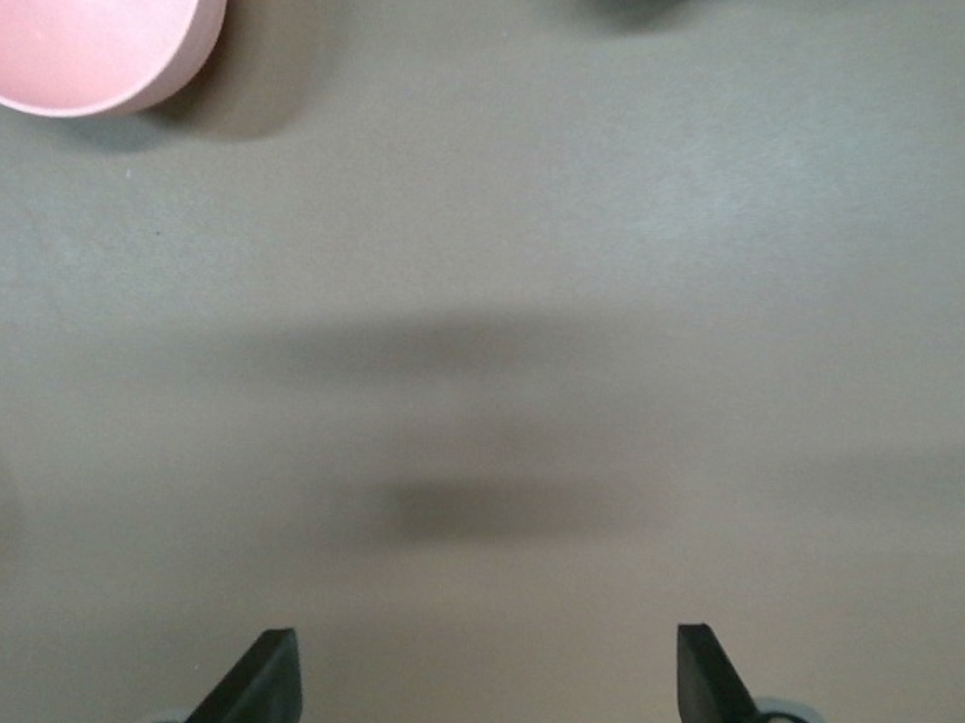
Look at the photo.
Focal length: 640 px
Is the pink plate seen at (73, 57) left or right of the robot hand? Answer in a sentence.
Relative to the gripper, the pink plate seen at (73, 57) is on the left.
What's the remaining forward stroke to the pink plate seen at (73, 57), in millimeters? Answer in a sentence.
Projected onto the approach axis, the distance from the fingertips to the pink plate seen at (73, 57) comes to 158 millimeters.
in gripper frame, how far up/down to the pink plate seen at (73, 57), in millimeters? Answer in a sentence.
In gripper coordinates, the vertical correction needed to align with the pink plate seen at (73, 57) is 203 millimeters up.
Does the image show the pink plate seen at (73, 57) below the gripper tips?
No.
